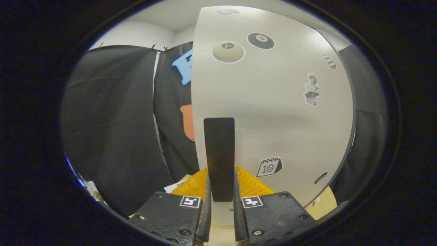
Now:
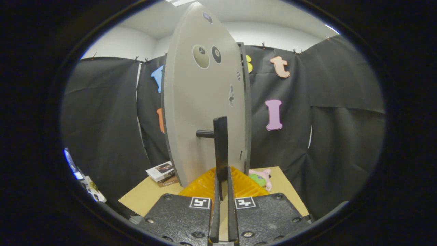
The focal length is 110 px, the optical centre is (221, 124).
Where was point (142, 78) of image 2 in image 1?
[161, 69]
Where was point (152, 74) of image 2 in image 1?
[173, 63]
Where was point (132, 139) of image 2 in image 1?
[149, 140]
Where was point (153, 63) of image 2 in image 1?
[175, 51]
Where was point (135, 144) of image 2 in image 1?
[151, 145]
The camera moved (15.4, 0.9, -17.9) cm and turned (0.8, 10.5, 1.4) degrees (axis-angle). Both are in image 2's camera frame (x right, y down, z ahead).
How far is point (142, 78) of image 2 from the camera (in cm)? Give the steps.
Match in image 1: (161, 69)
Lens distortion: too large to triangulate
Depth by eye ≈ 93.3 cm
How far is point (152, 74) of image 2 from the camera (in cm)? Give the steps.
Match in image 1: (173, 63)
Lens distortion: too large to triangulate
Depth by eye ≈ 93.1 cm
